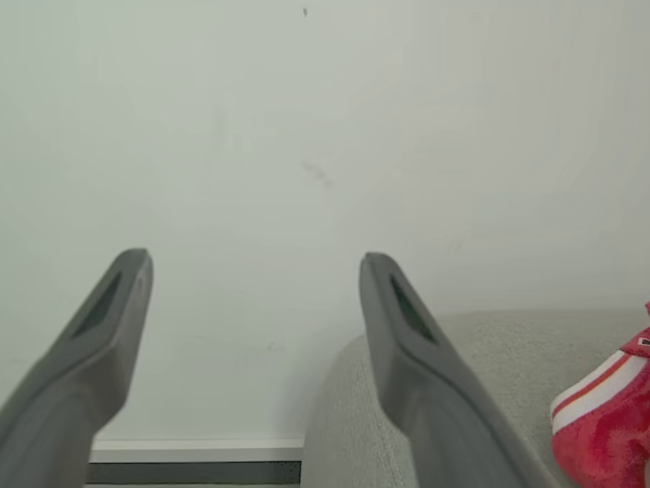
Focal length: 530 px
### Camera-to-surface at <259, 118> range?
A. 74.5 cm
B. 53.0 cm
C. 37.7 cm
B.

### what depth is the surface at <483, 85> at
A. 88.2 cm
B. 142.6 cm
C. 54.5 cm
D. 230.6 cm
C.

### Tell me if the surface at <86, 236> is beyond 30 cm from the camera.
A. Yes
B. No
A.

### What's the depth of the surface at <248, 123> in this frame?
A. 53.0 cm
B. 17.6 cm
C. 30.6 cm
A.

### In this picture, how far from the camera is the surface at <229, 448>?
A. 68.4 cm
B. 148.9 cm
A.

